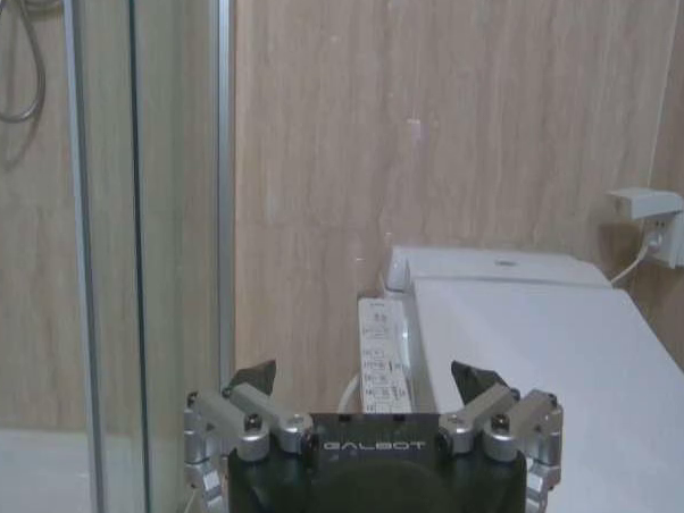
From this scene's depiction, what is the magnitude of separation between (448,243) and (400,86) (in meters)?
0.32

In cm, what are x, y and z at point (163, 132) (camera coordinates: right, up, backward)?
(-29.5, 15.4, -61.9)

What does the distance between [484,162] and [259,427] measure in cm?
92.6

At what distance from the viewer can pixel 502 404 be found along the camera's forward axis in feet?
0.48

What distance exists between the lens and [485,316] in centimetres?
59.1

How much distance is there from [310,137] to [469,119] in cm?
40.2

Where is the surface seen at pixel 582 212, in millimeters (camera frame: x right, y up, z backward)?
(635, 87, -955)

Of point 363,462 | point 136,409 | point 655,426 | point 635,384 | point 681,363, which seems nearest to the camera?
point 363,462

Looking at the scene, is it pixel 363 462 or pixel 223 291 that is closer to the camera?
pixel 363 462

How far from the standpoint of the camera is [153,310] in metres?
0.63

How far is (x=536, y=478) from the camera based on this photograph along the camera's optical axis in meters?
0.15

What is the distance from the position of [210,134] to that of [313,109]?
24.6cm

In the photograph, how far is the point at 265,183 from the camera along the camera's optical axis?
935mm

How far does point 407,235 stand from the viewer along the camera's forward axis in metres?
0.96

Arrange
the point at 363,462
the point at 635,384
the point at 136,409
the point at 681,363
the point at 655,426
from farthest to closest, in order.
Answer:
the point at 681,363
the point at 136,409
the point at 635,384
the point at 655,426
the point at 363,462

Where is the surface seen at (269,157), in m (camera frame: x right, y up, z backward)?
(-0.178, 0.186, -0.929)

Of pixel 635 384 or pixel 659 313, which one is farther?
pixel 659 313

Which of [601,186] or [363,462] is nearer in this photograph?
[363,462]

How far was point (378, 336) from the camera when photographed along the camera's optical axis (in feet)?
2.09

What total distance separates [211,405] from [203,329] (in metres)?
0.79

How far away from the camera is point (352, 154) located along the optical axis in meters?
0.93

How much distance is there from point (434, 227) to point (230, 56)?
590 millimetres

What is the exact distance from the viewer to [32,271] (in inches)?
36.80
